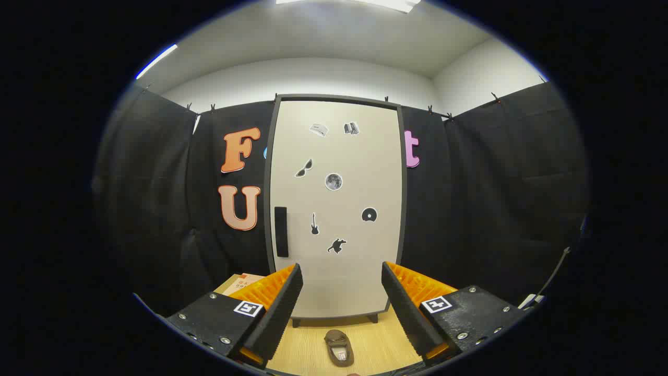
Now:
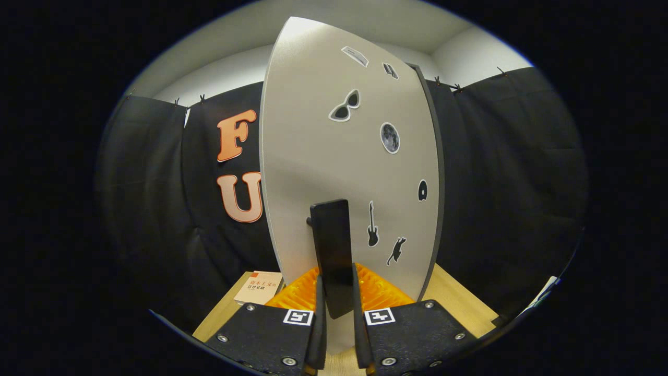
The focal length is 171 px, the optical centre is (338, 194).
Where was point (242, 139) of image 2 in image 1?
[245, 154]
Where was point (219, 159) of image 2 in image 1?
[222, 169]
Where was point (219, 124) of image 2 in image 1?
[226, 137]
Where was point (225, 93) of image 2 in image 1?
[233, 106]
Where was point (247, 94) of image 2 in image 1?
[253, 112]
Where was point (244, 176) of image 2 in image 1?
[243, 189]
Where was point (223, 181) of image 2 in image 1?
[224, 190]
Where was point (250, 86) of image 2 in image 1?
[257, 103]
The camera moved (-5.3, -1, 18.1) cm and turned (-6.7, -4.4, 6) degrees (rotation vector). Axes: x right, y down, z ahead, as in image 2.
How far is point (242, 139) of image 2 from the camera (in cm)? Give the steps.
Same point in image 1: (245, 154)
Lens distortion: too large to triangulate
Depth by eye ≈ 69.6 cm
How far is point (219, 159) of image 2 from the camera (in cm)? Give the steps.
Same point in image 1: (222, 169)
Lens distortion: too large to triangulate
Depth by eye ≈ 70.1 cm
